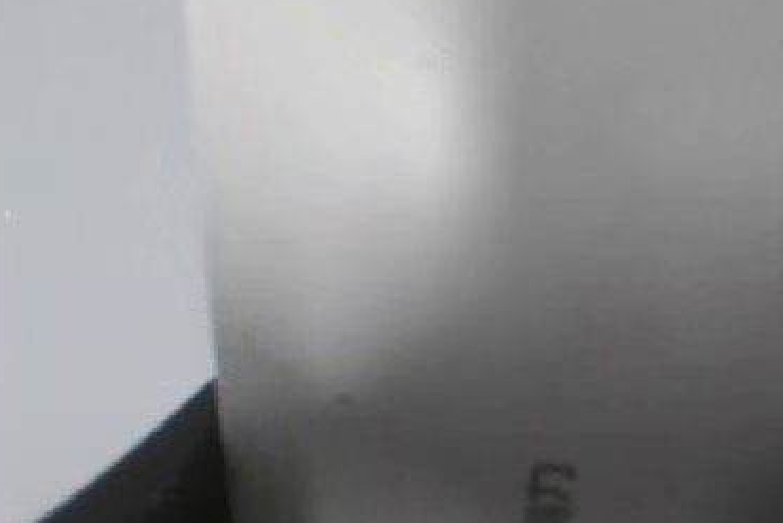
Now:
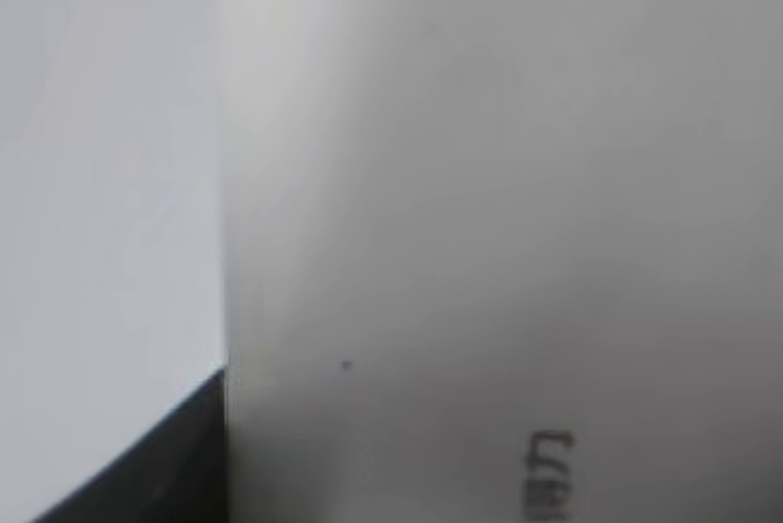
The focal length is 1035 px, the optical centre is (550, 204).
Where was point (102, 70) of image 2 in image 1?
out of view
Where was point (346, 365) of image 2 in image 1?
moved
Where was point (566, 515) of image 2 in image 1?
moved
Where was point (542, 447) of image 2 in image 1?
moved
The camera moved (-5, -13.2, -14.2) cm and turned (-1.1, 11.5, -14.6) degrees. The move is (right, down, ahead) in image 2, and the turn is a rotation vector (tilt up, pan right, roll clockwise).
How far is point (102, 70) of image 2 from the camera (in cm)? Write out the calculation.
Match in image 1: out of view, so can't triangulate
Depth: about 29.5 cm
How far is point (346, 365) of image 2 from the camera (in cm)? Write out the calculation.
Match in image 1: it moved, so can't triangulate
Depth: about 9.2 cm
